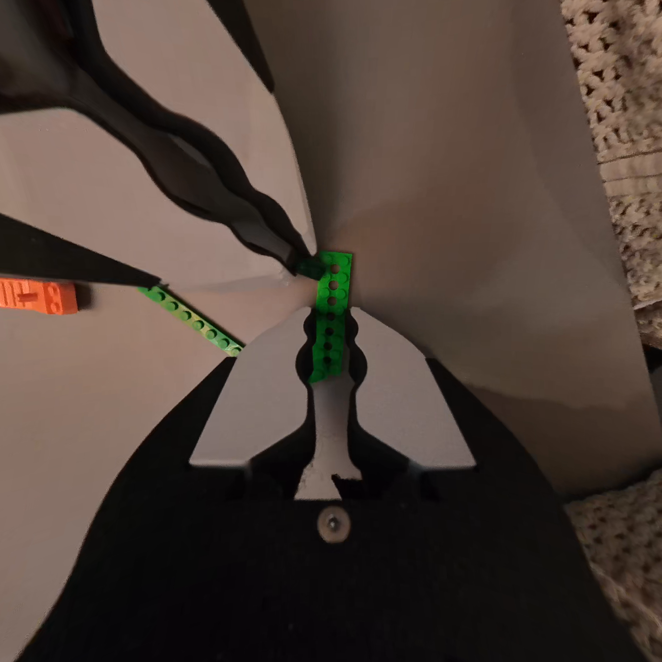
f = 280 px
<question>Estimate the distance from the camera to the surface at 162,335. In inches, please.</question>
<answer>6.0 inches, roughly.</answer>
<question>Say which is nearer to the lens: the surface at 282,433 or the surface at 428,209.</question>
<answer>The surface at 282,433, by the look of it.</answer>
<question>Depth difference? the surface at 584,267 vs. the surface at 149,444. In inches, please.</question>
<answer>By about 2.9 inches.</answer>
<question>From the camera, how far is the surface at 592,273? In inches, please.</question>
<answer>Around 5.5 inches.</answer>
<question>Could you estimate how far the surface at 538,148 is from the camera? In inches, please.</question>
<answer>It's roughly 5.0 inches from the lens.</answer>
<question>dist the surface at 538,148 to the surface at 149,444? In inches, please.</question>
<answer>They're about 7.4 inches apart.</answer>
